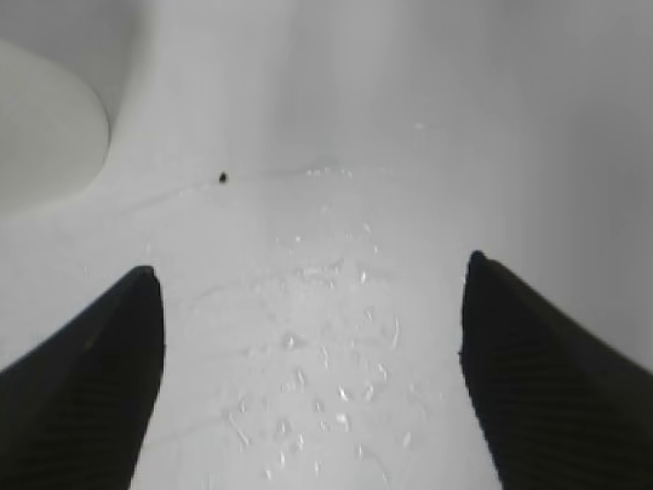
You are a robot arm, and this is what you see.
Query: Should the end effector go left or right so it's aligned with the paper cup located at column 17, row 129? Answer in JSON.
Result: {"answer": "left"}
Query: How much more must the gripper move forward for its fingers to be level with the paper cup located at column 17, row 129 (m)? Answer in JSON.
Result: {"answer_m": 0.048}
